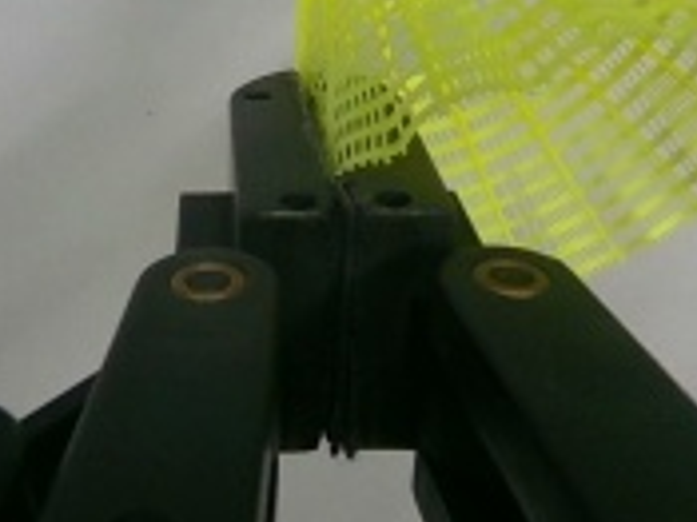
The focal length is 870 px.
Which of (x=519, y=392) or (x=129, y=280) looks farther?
(x=129, y=280)

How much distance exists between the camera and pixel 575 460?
0.201ft

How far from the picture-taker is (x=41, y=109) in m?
0.171

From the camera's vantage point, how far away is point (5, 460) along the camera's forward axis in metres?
0.060

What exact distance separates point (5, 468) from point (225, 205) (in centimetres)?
4.5

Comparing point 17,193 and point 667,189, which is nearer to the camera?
point 667,189

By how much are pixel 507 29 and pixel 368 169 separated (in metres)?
0.021

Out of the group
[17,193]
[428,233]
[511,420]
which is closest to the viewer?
[511,420]

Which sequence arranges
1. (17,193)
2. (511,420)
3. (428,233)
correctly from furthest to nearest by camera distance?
1. (17,193)
2. (428,233)
3. (511,420)

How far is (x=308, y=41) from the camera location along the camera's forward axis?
0.100 meters

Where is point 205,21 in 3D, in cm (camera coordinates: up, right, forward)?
(5.1, -3.1, 17.8)

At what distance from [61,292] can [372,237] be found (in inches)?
4.04

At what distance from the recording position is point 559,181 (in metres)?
0.107

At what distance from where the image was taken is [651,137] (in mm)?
101

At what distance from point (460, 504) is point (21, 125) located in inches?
5.01

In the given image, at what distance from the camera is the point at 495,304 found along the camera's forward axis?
79 mm

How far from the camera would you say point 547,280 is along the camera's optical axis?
0.083 m

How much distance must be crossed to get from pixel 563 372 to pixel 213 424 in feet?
0.090

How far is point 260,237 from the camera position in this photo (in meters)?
0.087

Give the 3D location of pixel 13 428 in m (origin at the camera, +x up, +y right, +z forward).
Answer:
(-0.012, -0.025, 0.063)

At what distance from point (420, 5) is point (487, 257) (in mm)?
27

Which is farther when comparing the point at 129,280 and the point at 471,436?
the point at 129,280

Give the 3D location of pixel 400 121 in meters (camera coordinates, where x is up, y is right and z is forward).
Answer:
(0.015, 0.005, 0.092)
